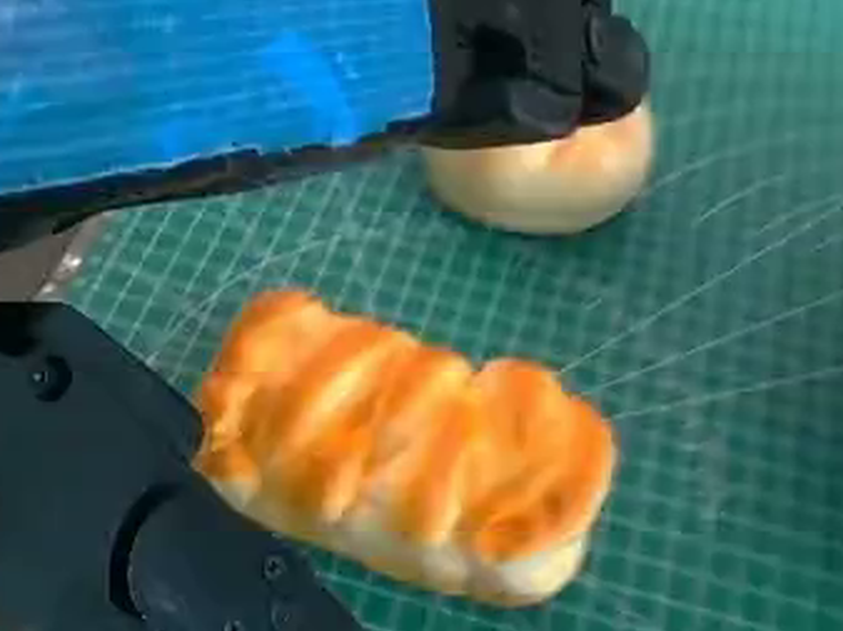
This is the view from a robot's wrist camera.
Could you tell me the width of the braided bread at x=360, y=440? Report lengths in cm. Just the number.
5.6

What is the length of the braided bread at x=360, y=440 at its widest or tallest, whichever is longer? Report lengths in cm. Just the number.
10.5

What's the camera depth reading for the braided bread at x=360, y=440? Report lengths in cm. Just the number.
23.8

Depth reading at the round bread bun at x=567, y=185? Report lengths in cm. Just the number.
30.3

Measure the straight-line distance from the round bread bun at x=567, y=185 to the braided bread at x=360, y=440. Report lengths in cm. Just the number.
11.2

